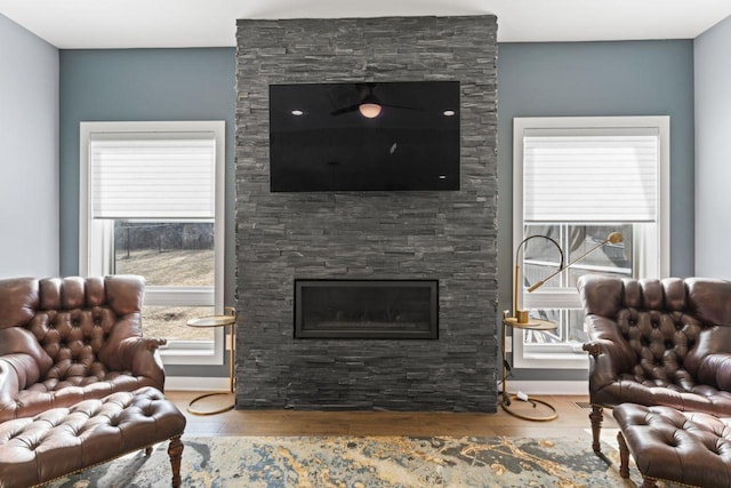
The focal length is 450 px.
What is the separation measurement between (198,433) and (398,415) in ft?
4.22

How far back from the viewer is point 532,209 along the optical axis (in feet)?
11.4

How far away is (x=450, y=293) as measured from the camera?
3119 mm

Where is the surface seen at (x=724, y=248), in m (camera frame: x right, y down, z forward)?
(2.49, 0.03, 3.10)

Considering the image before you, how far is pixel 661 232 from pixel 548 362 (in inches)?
51.6

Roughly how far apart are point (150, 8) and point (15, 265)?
2.01 meters

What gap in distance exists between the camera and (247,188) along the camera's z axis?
124 inches

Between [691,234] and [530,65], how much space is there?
1.78 m

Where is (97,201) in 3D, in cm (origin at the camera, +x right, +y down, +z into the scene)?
(-214, -34, 358)

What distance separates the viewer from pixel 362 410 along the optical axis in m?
3.11

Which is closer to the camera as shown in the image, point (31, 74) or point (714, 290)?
point (714, 290)

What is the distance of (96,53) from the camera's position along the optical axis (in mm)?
3588

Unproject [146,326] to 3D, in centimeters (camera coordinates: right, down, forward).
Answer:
(-180, 68, 368)

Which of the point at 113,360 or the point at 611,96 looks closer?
the point at 113,360

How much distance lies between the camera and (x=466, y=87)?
3.09 meters

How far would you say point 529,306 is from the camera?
3.51 metres

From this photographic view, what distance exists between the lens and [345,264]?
3133 millimetres

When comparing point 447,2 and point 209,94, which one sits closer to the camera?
point 447,2

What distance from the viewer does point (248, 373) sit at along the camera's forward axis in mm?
3170

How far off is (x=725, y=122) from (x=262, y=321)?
3510 mm

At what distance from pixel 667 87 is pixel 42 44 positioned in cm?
479
